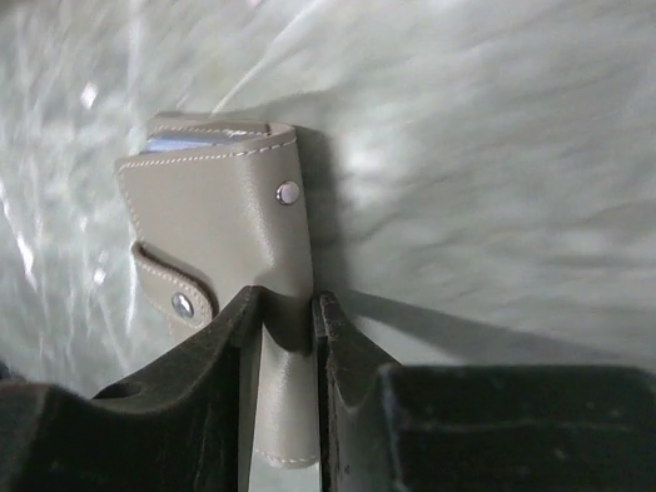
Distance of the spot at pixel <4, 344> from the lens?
39.0 cm

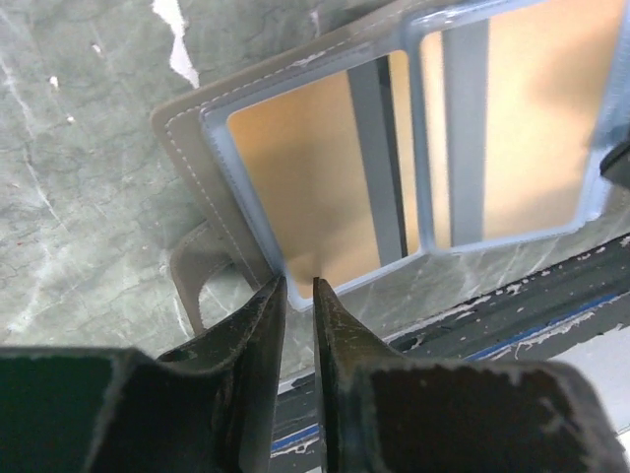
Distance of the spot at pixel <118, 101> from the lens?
10.1 cm

